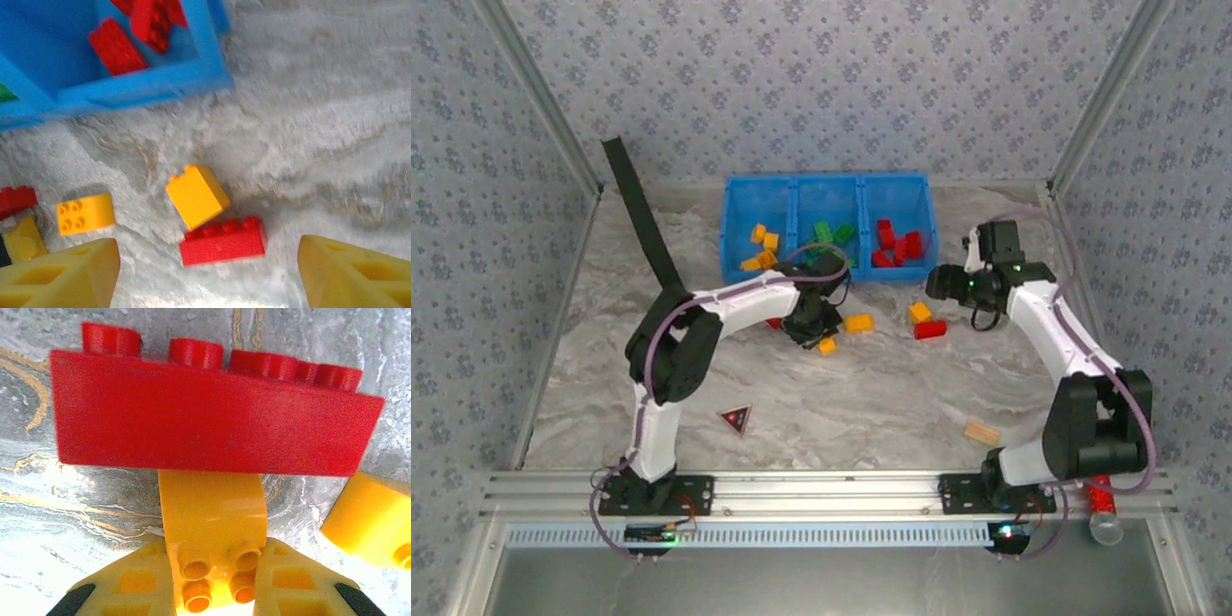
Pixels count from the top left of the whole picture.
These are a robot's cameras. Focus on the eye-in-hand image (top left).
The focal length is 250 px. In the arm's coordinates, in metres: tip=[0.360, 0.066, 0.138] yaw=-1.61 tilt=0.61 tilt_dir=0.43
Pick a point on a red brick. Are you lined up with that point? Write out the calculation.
Red brick: at (223, 240)
Going straight down, the gripper lands at: (252, 209)
Error right in the picture ≈ -0.017 m
Error up in the picture ≈ -0.019 m
Picture right, in the arm's axes = (cos(yaw), sin(yaw)) = (cos(-1.61), sin(-1.61)) = (-0.039, -0.999)
Picture up, in the arm's axes = (-sin(yaw), cos(yaw)) = (0.999, -0.039)
Move = error right × picture right + error up × picture up = -0.017 × (-0.039, -0.999) + (-0.019) × (0.999, -0.039) = (-0.018, 0.018) m
Target = tip + move = (0.360, 0.066) + (-0.018, 0.018) = (0.342, 0.084) m
Distance to move = √((-0.018)² + 0.018²) = 0.025 m
Lined up (within 0.02 m)? 0.025 ≥ 0.02, so no
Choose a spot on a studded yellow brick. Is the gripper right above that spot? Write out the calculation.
Studded yellow brick: at (84, 214)
Going straight down, the gripper lands at: (252, 209)
Error right in the picture ≈ -0.155 m
Error up in the picture ≈ -0.005 m
Picture right, in the arm's axes = (cos(yaw), sin(yaw)) = (cos(-1.61), sin(-1.61)) = (-0.039, -0.999)
Picture up, in the arm's axes = (-sin(yaw), cos(yaw)) = (0.999, -0.039)
Move = error right × picture right + error up × picture up = -0.155 × (-0.039, -0.999) + (-0.005) × (0.999, -0.039) = (0.001, 0.155) m
Target = tip + move = (0.360, 0.066) + (0.001, 0.155) = (0.361, 0.221) m
Distance to move = √(0.001² + 0.155²) = 0.155 m
Lined up (within 0.02 m)? 0.155 ≥ 0.02, so no
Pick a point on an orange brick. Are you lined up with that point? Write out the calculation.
Orange brick: at (197, 196)
Going straight down, the gripper lands at: (252, 209)
Error right in the picture ≈ -0.037 m
Error up in the picture ≈ 0.014 m
Picture right, in the arm's axes = (cos(yaw), sin(yaw)) = (cos(-1.61), sin(-1.61)) = (-0.039, -0.999)
Picture up, in the arm's axes = (-sin(yaw), cos(yaw)) = (0.999, -0.039)
Move = error right × picture right + error up × picture up = -0.037 × (-0.039, -0.999) + 0.014 × (0.999, -0.039) = (0.015, 0.036) m
Target = tip + move = (0.360, 0.066) + (0.015, 0.036) = (0.375, 0.102) m
Distance to move = √(0.015² + 0.036²) = 0.039 m
Lined up (within 0.02 m)? 0.039 ≥ 0.02, so no
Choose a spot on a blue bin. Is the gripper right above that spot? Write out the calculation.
Blue bin: at (147, 83)
Going straight down, the gripper lands at: (252, 209)
Error right in the picture ≈ -0.064 m
Error up in the picture ≈ 0.096 m
Picture right, in the arm's axes = (cos(yaw), sin(yaw)) = (cos(-1.61), sin(-1.61)) = (-0.039, -0.999)
Picture up, in the arm's axes = (-sin(yaw), cos(yaw)) = (0.999, -0.039)
Move = error right × picture right + error up × picture up = -0.064 × (-0.039, -0.999) + 0.096 × (0.999, -0.039) = (0.098, 0.060) m
Target = tip + move = (0.360, 0.066) + (0.098, 0.060) = (0.458, 0.126) m
Distance to move = √(0.098² + 0.060²) = 0.115 m
Lined up (within 0.02 m)? 0.115 ≥ 0.02, so no
